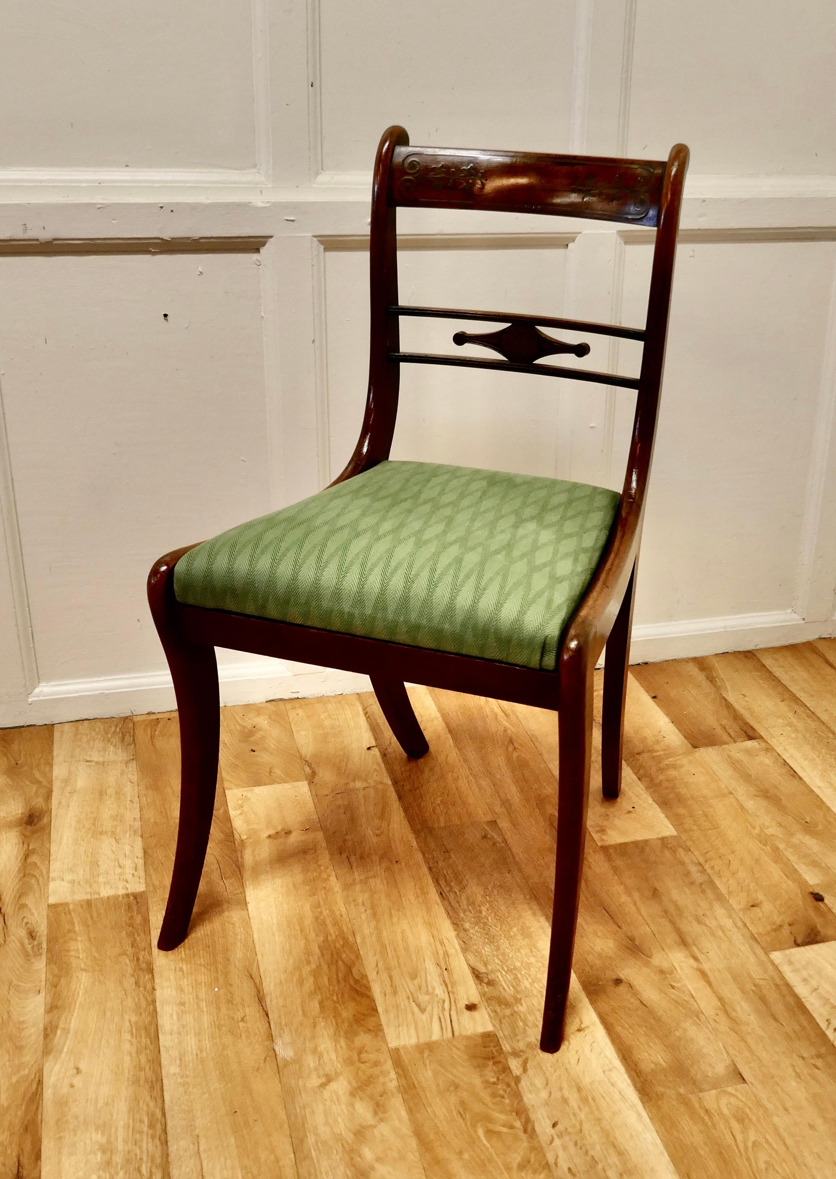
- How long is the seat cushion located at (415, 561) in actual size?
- 43cm
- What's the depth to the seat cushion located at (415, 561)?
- 170cm
